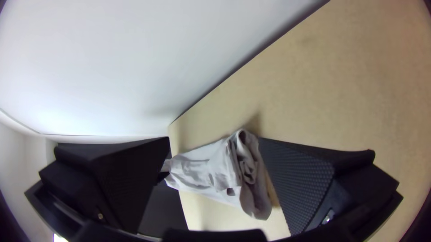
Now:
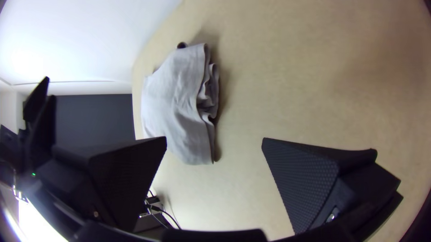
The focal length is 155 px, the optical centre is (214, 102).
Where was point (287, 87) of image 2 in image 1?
hidden
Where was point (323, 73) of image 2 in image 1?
hidden
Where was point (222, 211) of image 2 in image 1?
hidden
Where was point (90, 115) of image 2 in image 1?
hidden
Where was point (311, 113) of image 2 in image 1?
hidden
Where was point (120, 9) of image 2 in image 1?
[160, 94]
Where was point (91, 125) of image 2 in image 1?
hidden
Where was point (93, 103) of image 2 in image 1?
hidden
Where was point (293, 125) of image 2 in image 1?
hidden
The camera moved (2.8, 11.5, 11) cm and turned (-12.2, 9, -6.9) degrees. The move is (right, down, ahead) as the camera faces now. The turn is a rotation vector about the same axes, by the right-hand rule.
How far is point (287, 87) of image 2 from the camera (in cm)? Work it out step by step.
Match in image 1: hidden, so can't triangulate
Depth by eye ≈ 15.4 cm
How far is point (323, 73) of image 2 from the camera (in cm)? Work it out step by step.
Match in image 1: hidden, so can't triangulate
Depth by eye ≈ 12.1 cm
